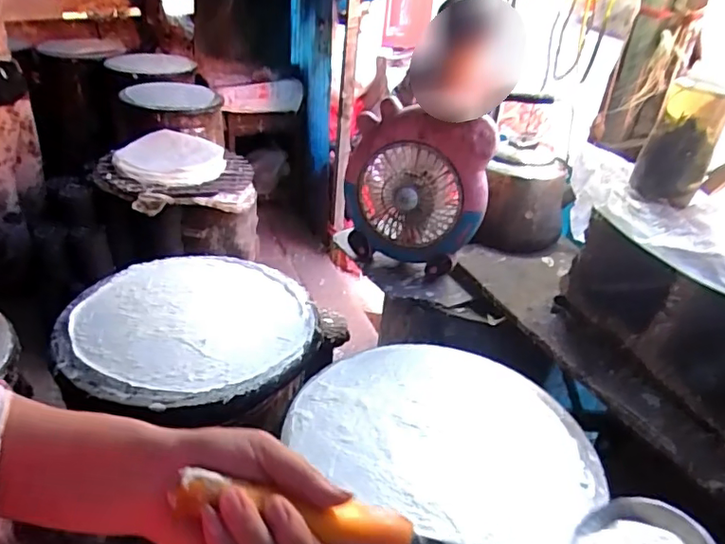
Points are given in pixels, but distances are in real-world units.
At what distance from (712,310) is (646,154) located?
256 mm

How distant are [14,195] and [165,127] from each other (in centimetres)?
72.0

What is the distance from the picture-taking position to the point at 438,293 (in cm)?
99.9

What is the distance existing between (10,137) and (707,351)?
2251 millimetres

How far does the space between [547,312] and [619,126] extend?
465 millimetres

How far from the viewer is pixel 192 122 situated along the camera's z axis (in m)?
2.059

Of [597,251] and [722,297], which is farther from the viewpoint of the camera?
[597,251]

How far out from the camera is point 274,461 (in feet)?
1.048

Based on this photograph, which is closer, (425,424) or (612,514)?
(612,514)

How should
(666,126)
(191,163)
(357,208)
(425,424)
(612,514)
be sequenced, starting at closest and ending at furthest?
(612,514), (425,424), (666,126), (357,208), (191,163)

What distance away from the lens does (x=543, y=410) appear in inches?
28.94

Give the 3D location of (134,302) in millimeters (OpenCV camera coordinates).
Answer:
(-357, 48, 861)

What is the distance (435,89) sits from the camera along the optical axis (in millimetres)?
1604

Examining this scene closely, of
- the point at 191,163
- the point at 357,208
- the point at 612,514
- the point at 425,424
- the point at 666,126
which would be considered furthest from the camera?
the point at 191,163

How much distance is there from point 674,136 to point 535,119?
4.043 ft

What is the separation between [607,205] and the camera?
0.794 metres

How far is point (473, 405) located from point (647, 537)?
0.313 meters

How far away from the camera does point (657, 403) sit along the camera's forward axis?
0.778 m

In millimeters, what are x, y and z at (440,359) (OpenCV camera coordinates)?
(112, 127, 804)

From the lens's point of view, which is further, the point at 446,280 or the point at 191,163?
the point at 191,163

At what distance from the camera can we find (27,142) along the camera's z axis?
7.080ft

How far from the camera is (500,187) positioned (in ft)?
3.527

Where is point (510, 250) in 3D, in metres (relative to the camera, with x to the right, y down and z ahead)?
(0.290, -0.042, 1.095)
